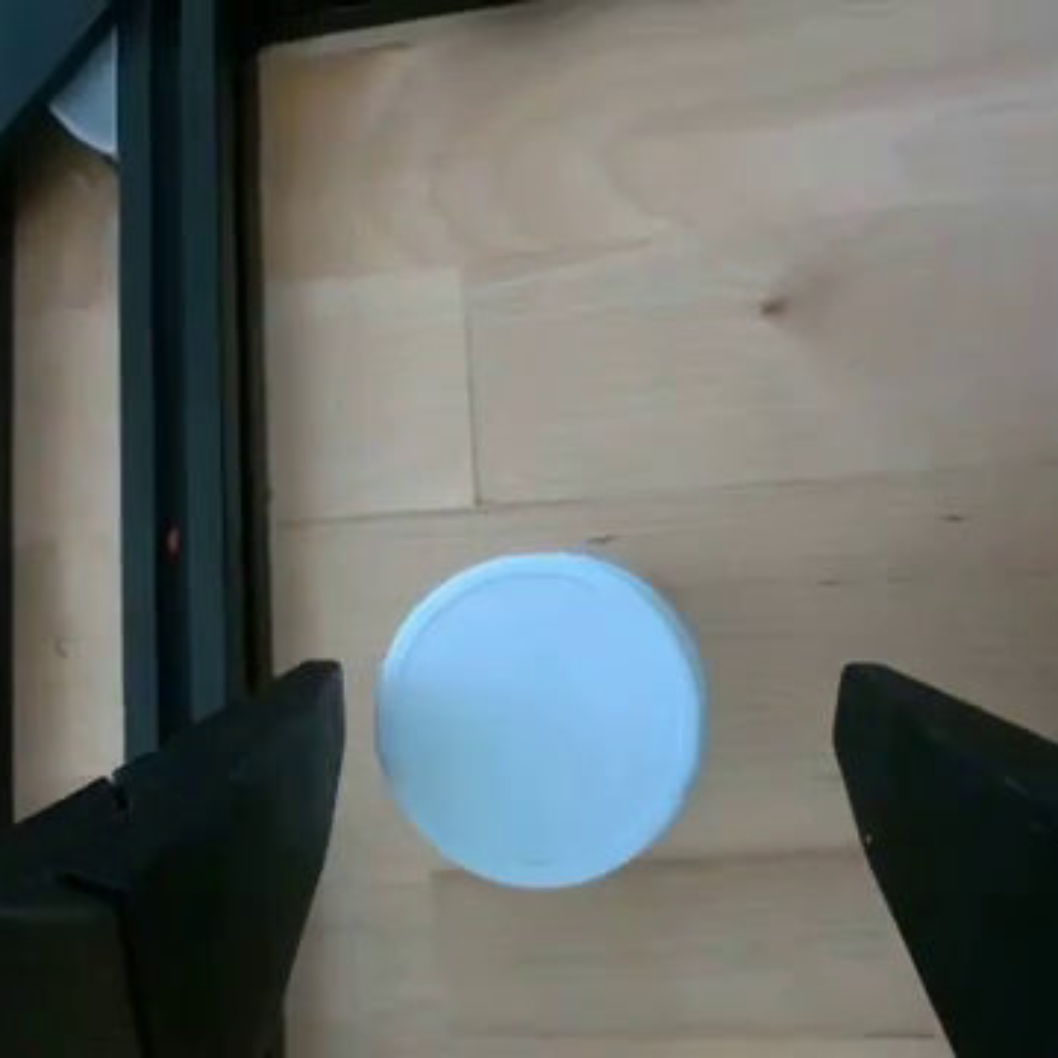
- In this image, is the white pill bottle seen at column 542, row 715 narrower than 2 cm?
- Nope.
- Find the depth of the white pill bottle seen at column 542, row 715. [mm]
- Looks like 99 mm.
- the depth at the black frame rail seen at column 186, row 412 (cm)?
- It's roughly 16.4 cm from the lens.
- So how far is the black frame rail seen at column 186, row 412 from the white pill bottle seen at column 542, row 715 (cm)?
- Around 9.5 cm, point to point.
